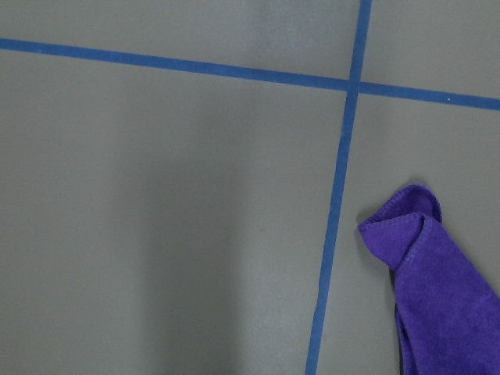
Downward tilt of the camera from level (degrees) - 86°
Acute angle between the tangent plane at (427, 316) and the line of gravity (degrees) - 78°
